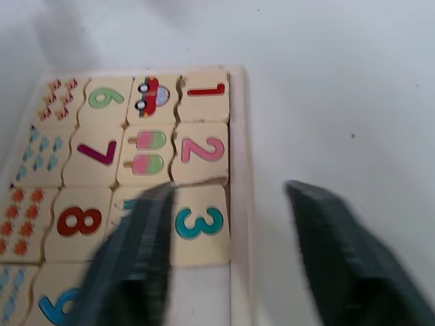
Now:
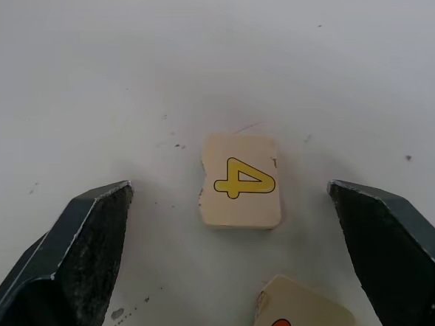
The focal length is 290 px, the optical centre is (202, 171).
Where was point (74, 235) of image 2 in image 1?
on the gripper
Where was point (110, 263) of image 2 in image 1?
on the gripper
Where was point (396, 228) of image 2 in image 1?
on the gripper
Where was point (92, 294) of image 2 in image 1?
on the gripper
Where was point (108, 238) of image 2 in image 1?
on the gripper
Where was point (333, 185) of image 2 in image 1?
on the gripper
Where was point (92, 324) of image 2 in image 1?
on the gripper
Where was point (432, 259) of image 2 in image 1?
on the gripper
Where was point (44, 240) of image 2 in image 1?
on the gripper
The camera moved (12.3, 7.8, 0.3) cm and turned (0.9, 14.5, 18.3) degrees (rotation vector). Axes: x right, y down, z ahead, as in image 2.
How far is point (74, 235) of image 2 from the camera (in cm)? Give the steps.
Same point in image 1: it moves with the camera, so can't triangulate
Depth by eye ≈ 6.3 cm
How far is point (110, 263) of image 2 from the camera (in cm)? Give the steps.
Same point in image 1: it moves with the camera, so can't triangulate
Depth by eye ≈ 8.1 cm
